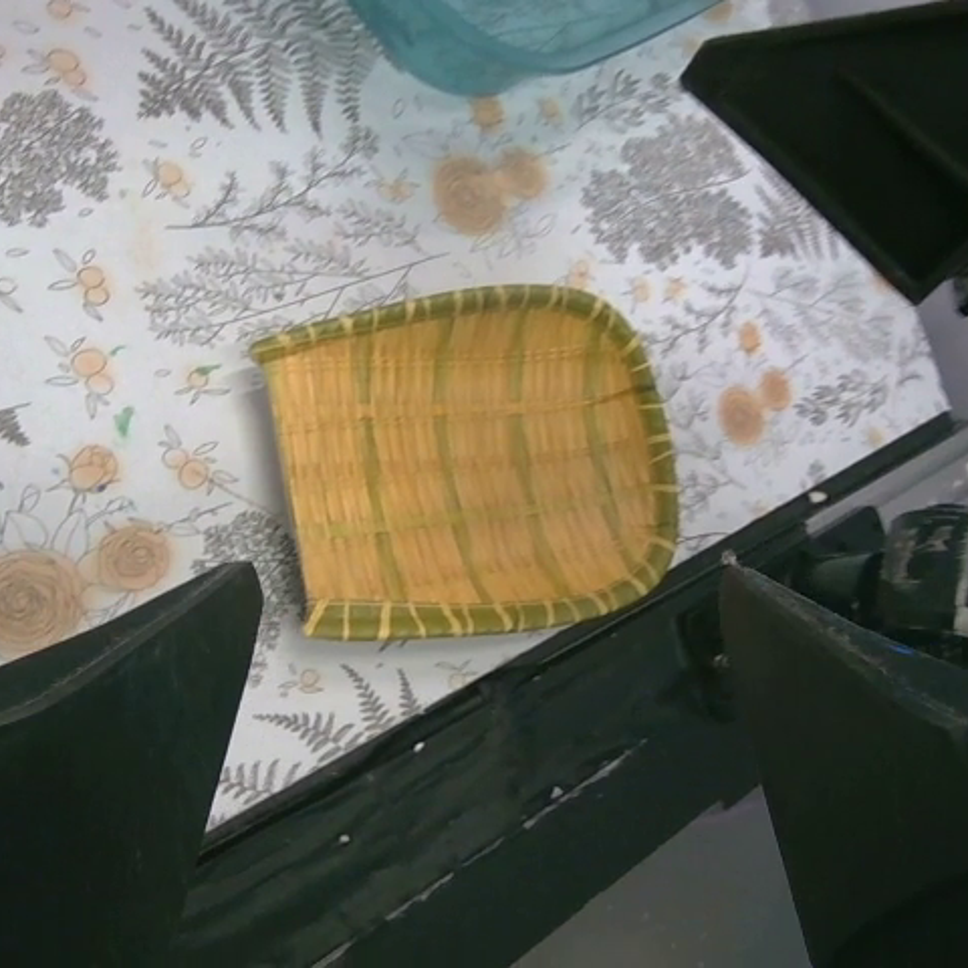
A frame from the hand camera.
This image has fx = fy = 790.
Q1. Would the fingers be to the right of the teal bin at pixel [466, 49] in this picture? Return a boolean.
A1. true

Q2. Going from the woven bamboo tray at pixel [476, 444] to the teal bin at pixel [466, 49], what are the camera-frame left/right, up/down and forward/back distances? (Unit: cm) Count right and up and forward as positive.
A2. (-0.4, 17.4, -4.7)

